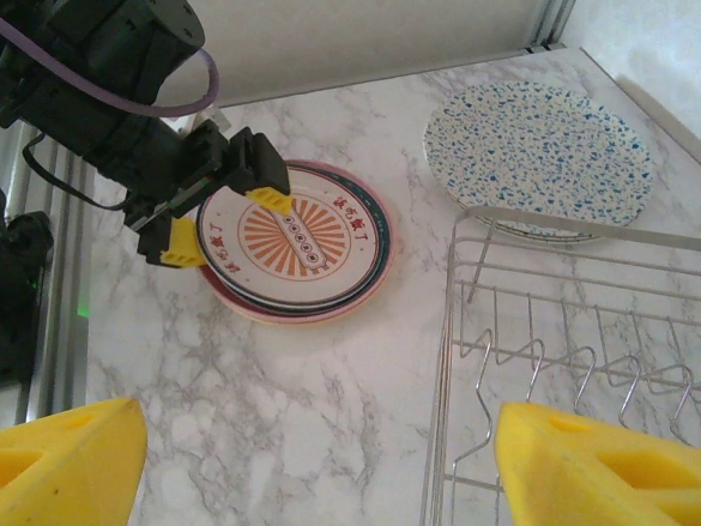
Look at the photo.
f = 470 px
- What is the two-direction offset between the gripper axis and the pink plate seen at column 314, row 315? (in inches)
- 0.2 inches left / 6.4 inches down
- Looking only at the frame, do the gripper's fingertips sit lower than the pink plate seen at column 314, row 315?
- yes
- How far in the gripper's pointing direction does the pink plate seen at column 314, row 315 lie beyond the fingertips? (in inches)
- 11.2 inches
